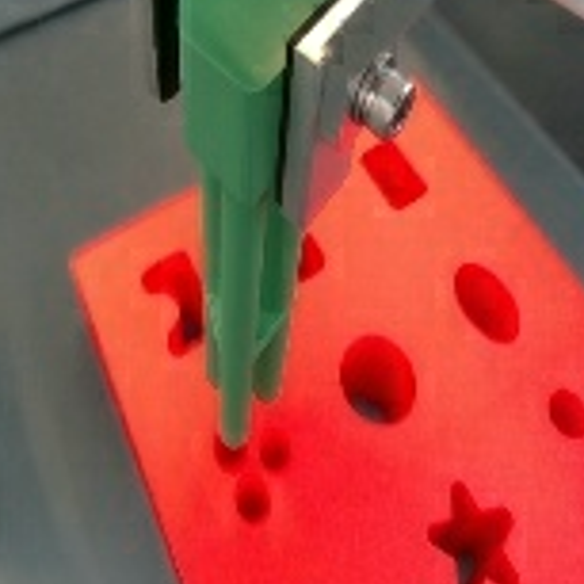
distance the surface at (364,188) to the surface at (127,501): 18.0 centimeters
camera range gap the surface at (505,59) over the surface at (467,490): 17.3 centimeters
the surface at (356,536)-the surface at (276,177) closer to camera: the surface at (276,177)
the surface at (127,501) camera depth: 30.4 centimeters
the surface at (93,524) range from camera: 29.7 centimeters
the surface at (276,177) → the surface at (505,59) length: 36.7 centimeters
